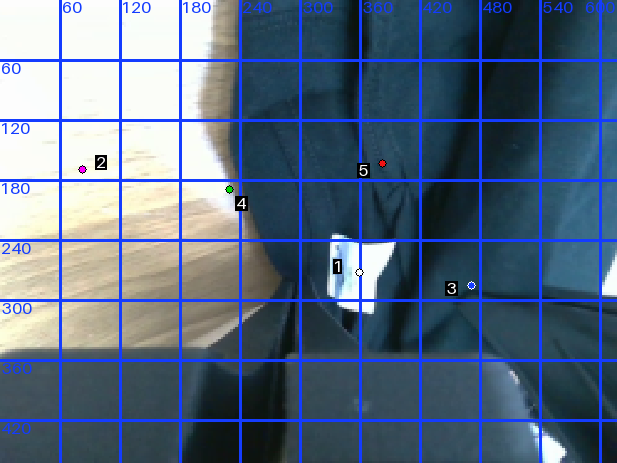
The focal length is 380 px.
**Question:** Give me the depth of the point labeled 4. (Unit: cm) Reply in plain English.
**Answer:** Measured from the camera, the point labeled 4 is 12.0cm away.

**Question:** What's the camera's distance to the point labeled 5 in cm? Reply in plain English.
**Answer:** The point labeled 5 lies at roughly 14.1cm from the camera.

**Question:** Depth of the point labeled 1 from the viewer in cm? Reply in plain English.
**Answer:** Measured from the camera, the point labeled 1 is 15.3cm away.

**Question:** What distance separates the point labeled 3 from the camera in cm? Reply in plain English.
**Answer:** The z-distance from the camera to the point labeled 3 is 15.4cm.

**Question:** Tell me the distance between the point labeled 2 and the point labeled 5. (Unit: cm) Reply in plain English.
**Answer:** The point labeled 5 lies at a distance from the point labeled 2 of about 9.7cm.

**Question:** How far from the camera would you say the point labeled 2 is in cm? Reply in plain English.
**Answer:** The point labeled 2 sits 9.4cm from the camera.

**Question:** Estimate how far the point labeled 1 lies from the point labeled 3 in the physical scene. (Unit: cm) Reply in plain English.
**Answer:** The straight-line distance between the point labeled 3 and the point labeled 1 is 4.7cm.

